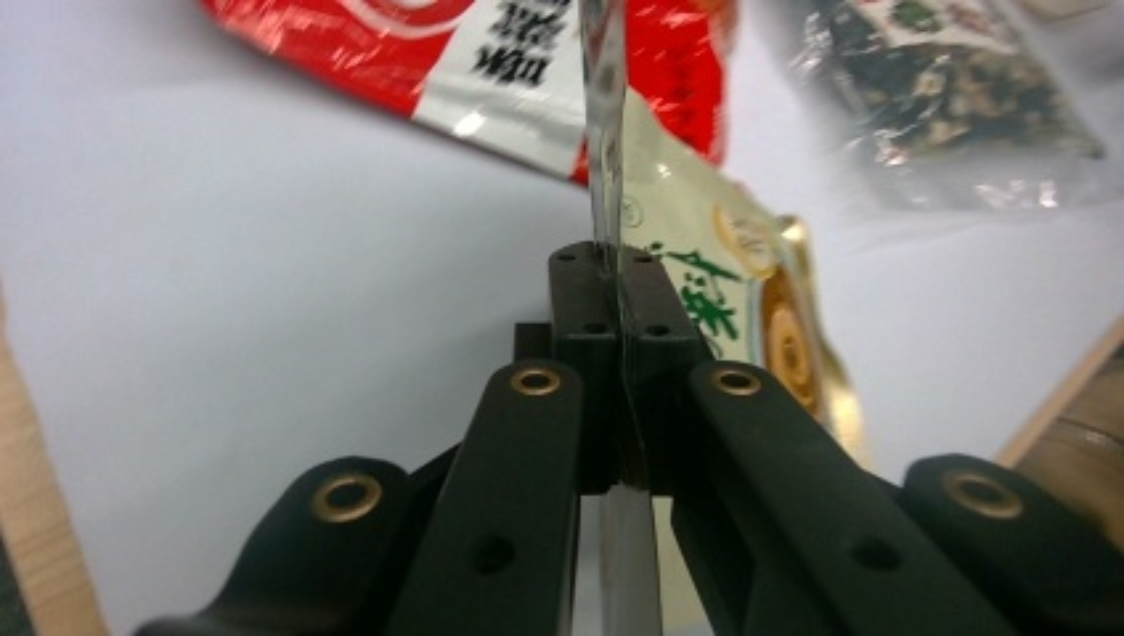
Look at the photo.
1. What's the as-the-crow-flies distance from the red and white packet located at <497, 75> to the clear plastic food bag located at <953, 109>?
0.212 meters
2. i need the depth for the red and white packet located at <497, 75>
0.206 meters
